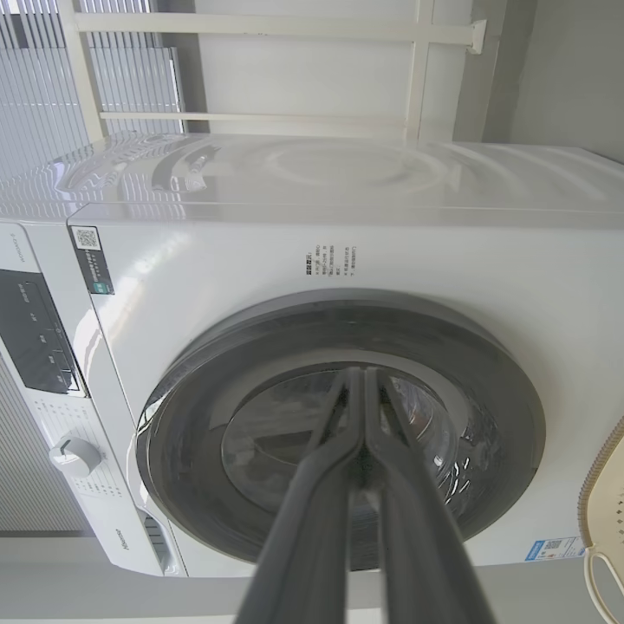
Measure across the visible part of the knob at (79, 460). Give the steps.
Real span ≈ 5.3 cm
Edges: (57, 443), (92, 470)
Span in pixels = √((92 − 57)² + (470 − 443)²) = 44 px
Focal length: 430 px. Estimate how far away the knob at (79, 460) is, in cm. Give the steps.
Depth = focal length × real span / span in pixels = 430 × 5.3 / 44 = 51.8 cm
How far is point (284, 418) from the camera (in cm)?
53.9
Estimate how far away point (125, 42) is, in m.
1.093
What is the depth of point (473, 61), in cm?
110.0
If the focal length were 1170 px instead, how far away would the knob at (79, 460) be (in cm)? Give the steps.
Depth = focal length × real span / span in pixels = 1170 × 5.3 / 44 = 140.9 cm
